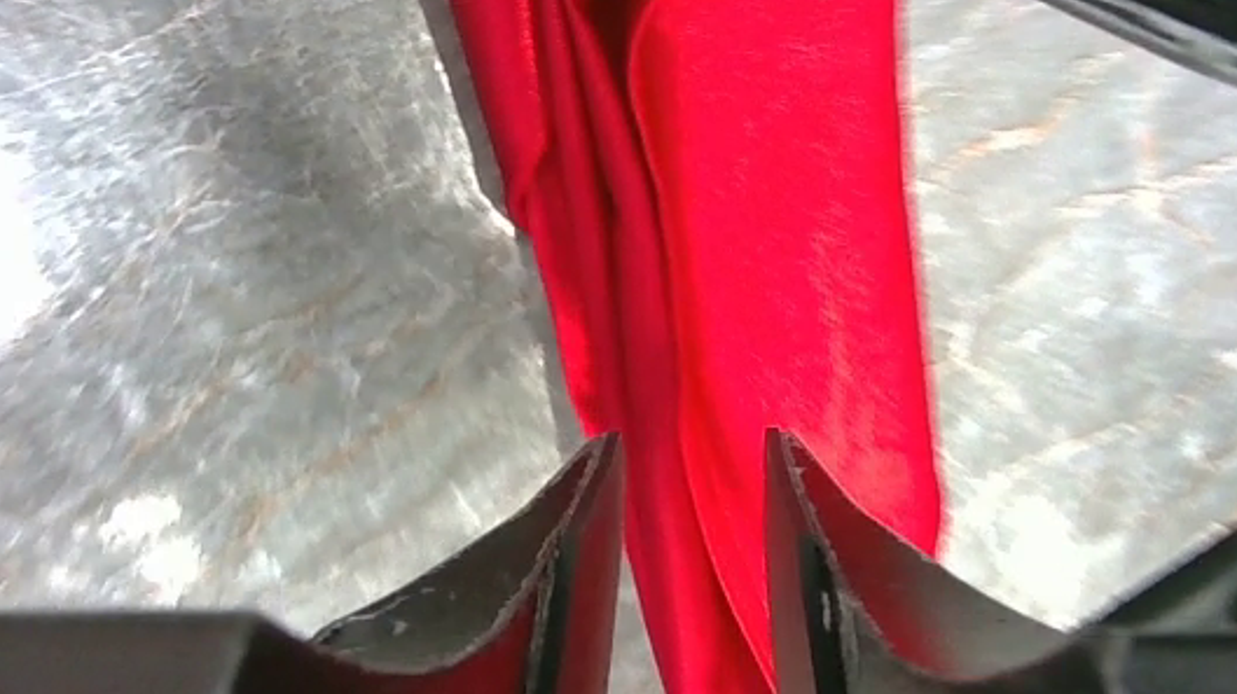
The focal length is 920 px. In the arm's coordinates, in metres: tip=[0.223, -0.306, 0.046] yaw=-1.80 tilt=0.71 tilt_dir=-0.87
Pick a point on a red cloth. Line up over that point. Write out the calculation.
Red cloth: pixel (679, 29)
Spot straight below the gripper: (626, 401)
Gap right in the image ≈ 0.013 m
Gap up in the image ≈ 0.066 m
Image right, in the arm's axes = (cos(yaw), sin(yaw)) = (cos(-1.80), sin(-1.80)) = (-0.227, -0.974)
Image up, in the arm's axes = (-sin(yaw), cos(yaw)) = (0.974, -0.227)
Move = gap right · image right + gap up · image up = 0.013 · (-0.227, -0.974) + 0.066 · (0.974, -0.227) = (0.061, -0.028) m
Goal = tip + move = (0.223, -0.306) + (0.061, -0.028) = (0.284, -0.334) m
Length of the move = √(0.061² + (-0.028)²) = 0.067 m
Lined up before moving (within 0.02 m)? 0.067 ≥ 0.02, so no
